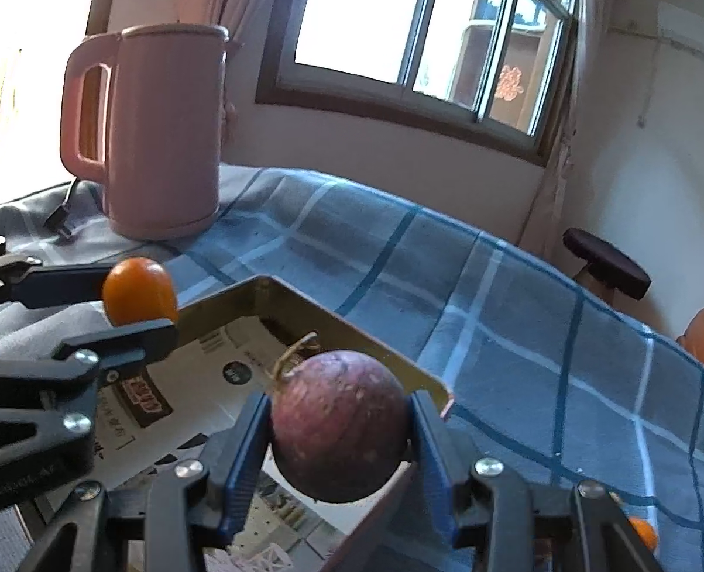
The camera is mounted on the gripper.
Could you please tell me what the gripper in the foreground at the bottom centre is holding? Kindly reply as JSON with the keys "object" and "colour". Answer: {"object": "round fruit", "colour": "purple"}
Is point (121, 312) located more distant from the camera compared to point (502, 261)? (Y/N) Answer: N
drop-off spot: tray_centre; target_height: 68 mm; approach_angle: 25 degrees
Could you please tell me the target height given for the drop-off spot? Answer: The target height is 68 mm.
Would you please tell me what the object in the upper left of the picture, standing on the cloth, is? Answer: It is a pink electric kettle with a handle on its left side.
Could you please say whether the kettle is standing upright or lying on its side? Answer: The kettle is standing upright.
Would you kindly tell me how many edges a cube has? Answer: A cube has twelve edges.
